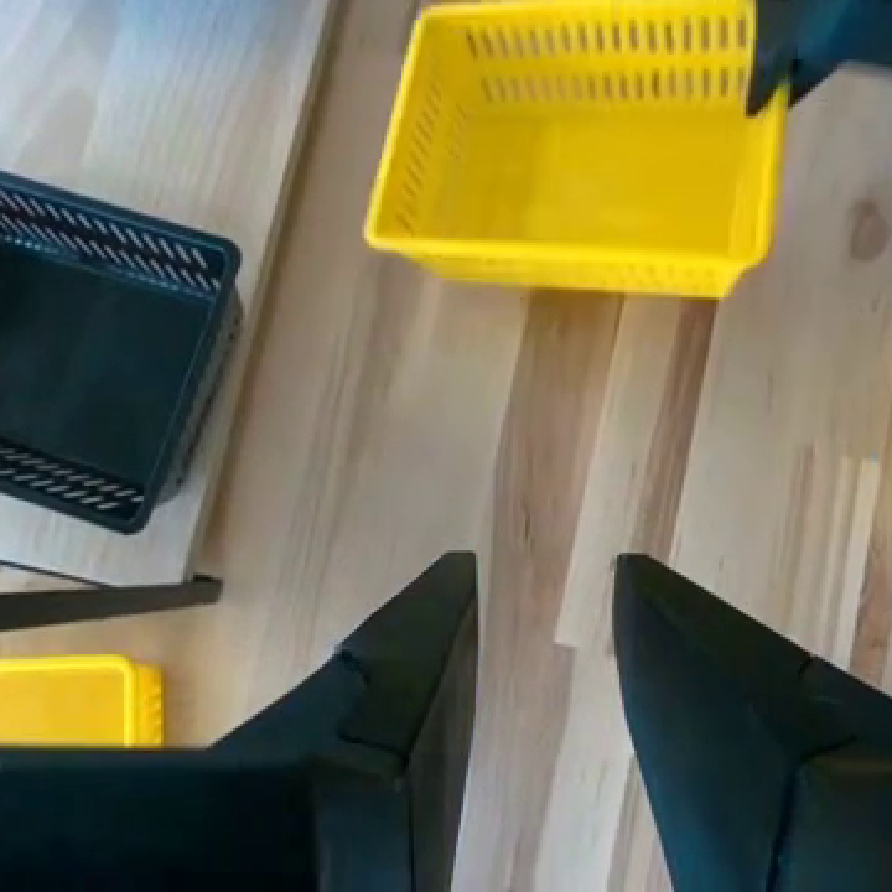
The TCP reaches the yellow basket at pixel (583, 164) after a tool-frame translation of 4 cm right, 5 cm up and 32 cm forward.
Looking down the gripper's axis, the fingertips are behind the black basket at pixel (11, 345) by 27 cm.
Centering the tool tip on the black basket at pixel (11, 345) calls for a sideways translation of 23 cm left.
